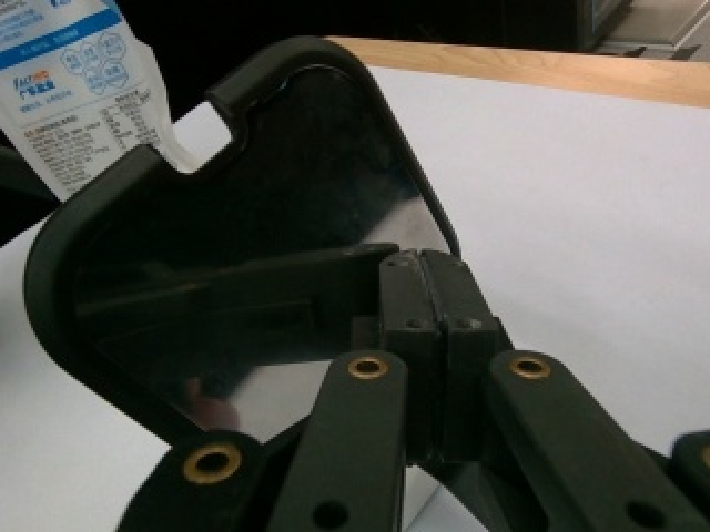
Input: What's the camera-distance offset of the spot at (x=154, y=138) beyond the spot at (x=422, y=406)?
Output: Roughly 0.195 m.
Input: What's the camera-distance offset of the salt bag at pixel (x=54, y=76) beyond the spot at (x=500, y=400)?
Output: Roughly 0.192 m.
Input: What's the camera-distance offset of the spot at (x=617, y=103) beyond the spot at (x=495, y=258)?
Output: Roughly 0.047 m.
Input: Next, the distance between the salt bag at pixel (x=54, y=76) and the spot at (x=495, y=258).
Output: Roughly 0.249 m.
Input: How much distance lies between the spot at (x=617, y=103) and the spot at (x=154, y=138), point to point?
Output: Roughly 0.279 m.
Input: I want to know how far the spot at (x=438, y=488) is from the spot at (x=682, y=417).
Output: Roughly 0.092 m.
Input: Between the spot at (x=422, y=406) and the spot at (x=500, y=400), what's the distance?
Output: Roughly 0.016 m.
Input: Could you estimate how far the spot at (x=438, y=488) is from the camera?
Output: Roughly 0.181 m.
